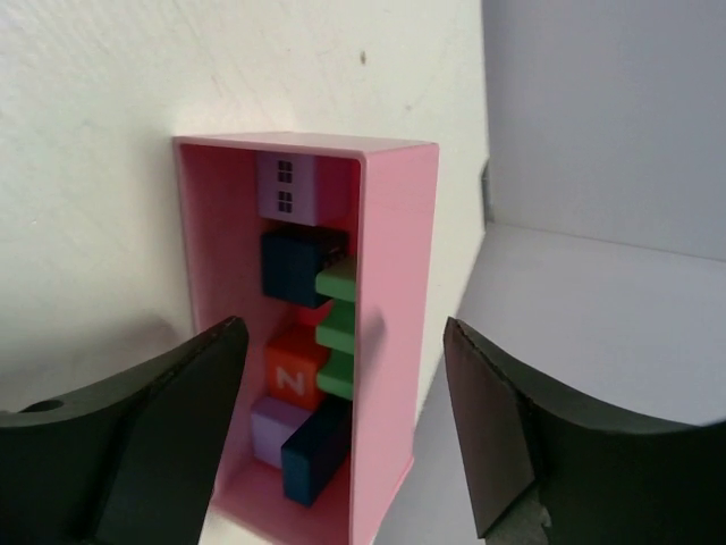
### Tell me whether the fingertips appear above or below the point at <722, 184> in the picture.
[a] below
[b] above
a

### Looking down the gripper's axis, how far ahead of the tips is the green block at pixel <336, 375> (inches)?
0.5 in.

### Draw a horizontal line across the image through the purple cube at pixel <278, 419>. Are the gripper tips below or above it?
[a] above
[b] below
a

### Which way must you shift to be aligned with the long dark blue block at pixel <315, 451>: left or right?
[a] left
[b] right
a

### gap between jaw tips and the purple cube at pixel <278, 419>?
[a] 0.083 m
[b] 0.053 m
a

